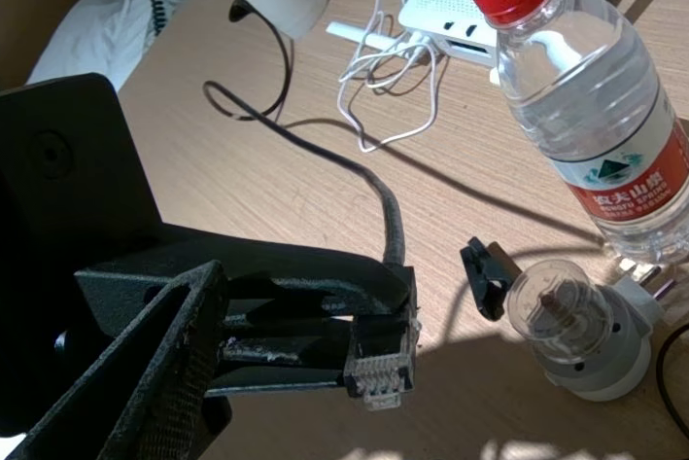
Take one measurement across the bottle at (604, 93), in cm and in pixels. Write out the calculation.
Real size ≈ 6.0 cm
Endpoints: (524, 131), (654, 70)
Apparent size = √((654 − 524)² + (131 − 70)²) = 144 px
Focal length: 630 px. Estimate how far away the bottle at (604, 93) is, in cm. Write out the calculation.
Distance = focal length × real size ÷ apparent size = 630 × 6.0 ÷ 144 = 26.2 cm
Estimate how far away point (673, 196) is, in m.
0.322
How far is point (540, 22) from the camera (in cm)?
24.9
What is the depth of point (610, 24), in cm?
25.0
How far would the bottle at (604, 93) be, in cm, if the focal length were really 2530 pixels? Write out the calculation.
Distance = focal length × real size ÷ apparent size = 2530 × 6.0 ÷ 144 = 105.4 cm
